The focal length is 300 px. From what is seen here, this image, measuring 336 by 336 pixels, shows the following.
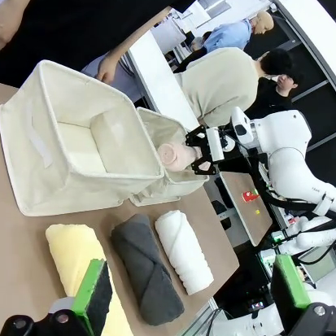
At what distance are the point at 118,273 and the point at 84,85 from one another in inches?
14.41

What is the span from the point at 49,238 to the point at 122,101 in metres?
0.358

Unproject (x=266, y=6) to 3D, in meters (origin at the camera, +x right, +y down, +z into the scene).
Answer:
(1.449, -2.472, 3.866)

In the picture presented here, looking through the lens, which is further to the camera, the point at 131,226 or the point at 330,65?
the point at 330,65

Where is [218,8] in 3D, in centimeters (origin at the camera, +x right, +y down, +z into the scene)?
(72.0, -236.8, 389.8)

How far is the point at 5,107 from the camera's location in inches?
18.24

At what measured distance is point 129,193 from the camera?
620mm

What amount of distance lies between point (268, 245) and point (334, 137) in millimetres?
2631

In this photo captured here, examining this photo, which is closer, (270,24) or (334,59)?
(270,24)

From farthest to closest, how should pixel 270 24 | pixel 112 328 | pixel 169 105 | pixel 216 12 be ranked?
pixel 216 12, pixel 270 24, pixel 169 105, pixel 112 328

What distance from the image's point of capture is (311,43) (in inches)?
147.08

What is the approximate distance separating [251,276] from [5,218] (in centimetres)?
190.4

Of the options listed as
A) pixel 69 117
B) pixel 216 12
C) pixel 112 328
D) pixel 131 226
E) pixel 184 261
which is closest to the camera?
pixel 112 328

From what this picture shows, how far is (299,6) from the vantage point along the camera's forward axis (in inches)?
145.36

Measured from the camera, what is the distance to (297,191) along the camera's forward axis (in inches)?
26.46

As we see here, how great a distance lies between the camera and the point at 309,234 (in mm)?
1902

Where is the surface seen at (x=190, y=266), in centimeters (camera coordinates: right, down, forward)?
(5.2, 23.3, 67.3)

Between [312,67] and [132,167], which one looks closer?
[132,167]

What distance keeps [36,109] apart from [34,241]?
202 mm

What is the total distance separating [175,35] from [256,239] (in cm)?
252.6

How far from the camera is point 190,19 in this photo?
12.697 ft

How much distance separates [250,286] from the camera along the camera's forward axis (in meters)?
1.973

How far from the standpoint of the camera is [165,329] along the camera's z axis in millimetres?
549
